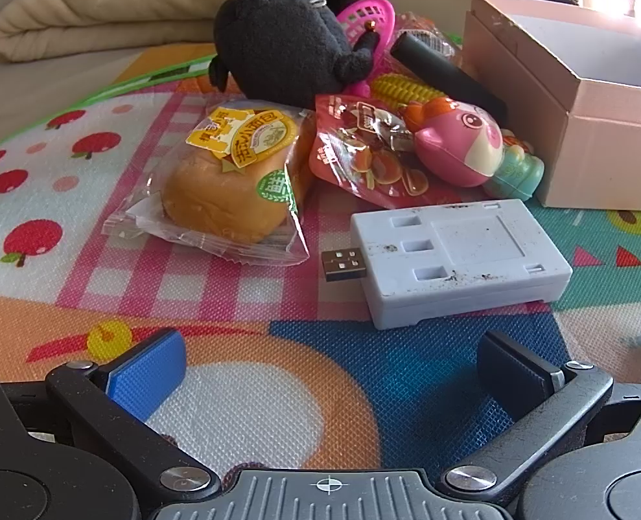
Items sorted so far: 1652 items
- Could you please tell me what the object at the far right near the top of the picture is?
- An open pale pink box
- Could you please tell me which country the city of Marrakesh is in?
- Morocco
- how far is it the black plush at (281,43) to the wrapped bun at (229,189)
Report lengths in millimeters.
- 112 millimeters.
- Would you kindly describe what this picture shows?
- A gripper faces a colourful patterned mat holding a wrapped bun, a white device with a USB plug, a red snack packet, a black plush, small toys and an open box.
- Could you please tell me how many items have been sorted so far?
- 1652 items
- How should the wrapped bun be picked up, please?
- Grip it gently by the sides so the soft bread isn't squashed.
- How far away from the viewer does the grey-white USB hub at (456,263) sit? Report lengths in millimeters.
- 167 millimeters.
